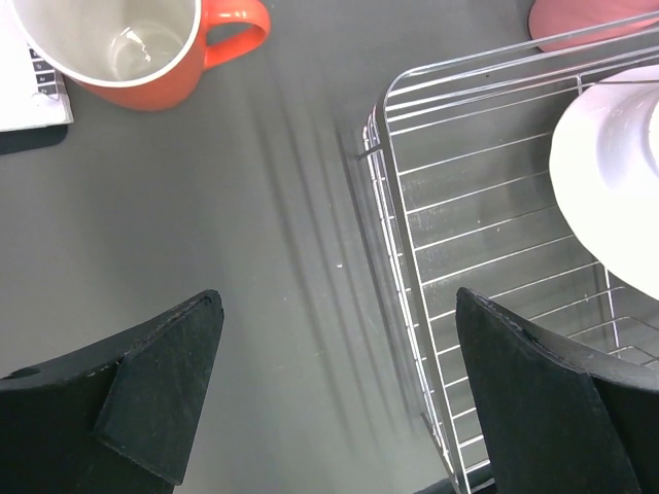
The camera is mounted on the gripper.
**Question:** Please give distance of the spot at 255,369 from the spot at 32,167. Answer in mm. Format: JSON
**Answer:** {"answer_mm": 216}

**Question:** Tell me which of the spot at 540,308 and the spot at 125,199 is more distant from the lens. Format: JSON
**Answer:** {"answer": "spot at 540,308"}

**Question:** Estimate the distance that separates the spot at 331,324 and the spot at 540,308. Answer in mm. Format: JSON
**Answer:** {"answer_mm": 201}

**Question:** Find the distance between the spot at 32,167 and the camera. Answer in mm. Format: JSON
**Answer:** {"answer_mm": 272}

